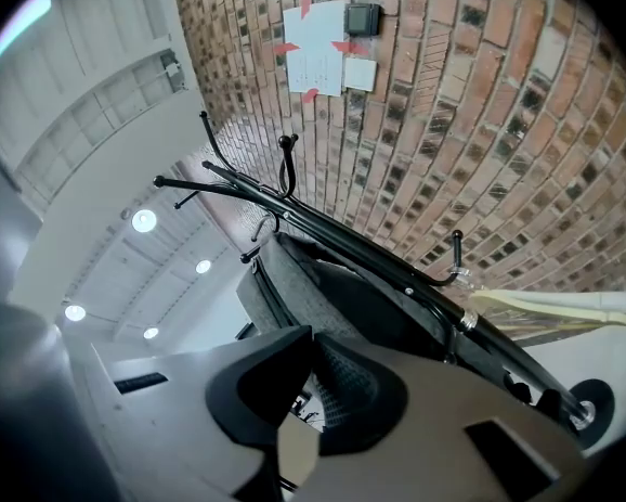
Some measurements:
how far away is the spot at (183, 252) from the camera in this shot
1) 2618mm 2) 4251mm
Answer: 2
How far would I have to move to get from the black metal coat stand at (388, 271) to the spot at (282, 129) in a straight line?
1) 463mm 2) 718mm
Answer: 2
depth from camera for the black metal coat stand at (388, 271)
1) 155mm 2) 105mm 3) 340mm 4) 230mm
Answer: 4
